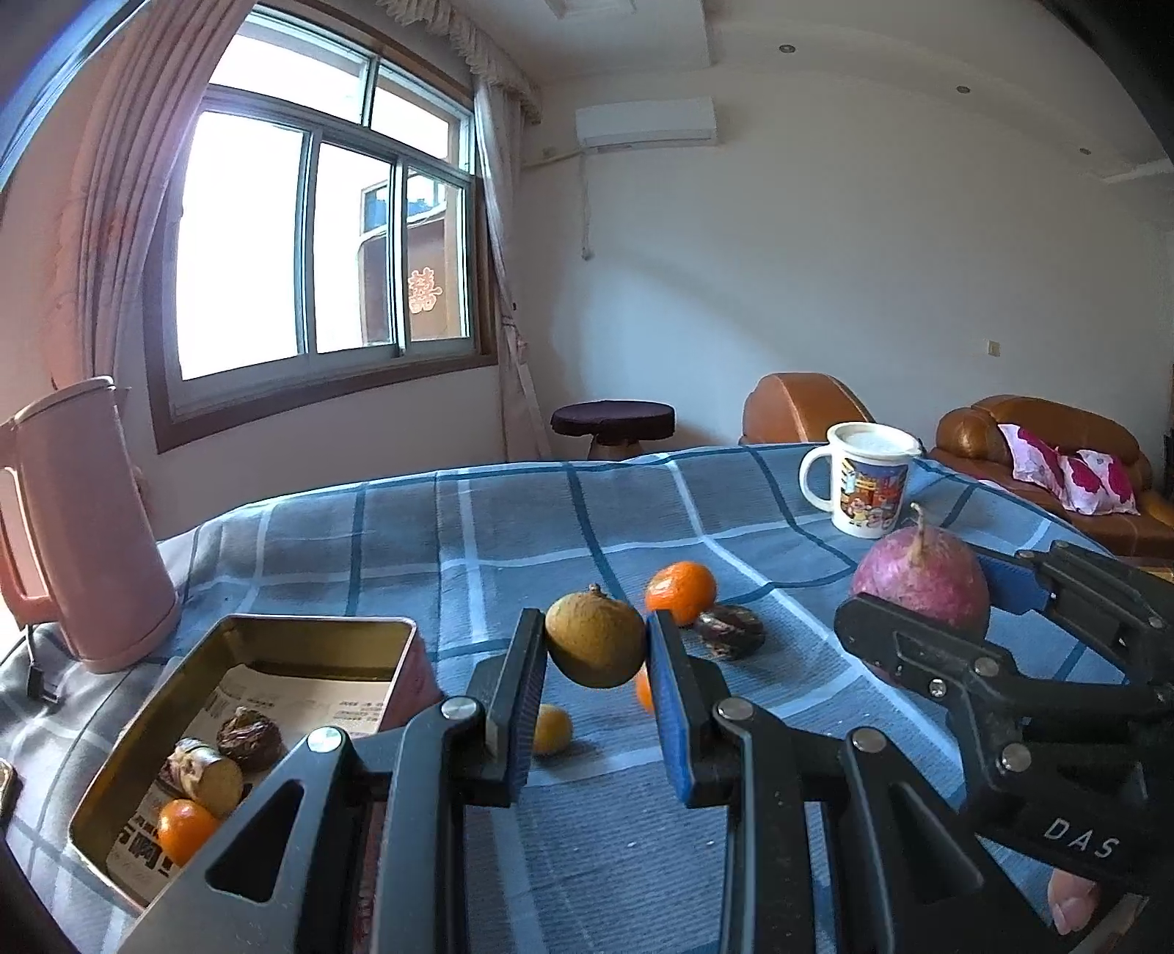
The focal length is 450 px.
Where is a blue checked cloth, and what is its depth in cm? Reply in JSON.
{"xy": [514, 529], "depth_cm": 39.3}
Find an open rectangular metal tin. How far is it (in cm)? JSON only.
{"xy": [243, 639], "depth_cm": 21.9}
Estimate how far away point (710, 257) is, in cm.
216.7
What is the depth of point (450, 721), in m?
0.073
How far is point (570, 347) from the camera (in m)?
2.560
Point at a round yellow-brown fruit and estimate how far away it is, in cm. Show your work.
Location: (596, 641)
Edge pixels: (578, 591), (615, 687)
Span in pixels = sqrt((615 - 578)^2 + (687 - 591)^2) = 103 px
Real span ≈ 2.6 cm
Distance from the camera = focal length * real span / span in pixels = 450 * 2.6 / 103 = 11.4 cm
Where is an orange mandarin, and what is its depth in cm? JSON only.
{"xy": [681, 591], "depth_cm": 27.5}
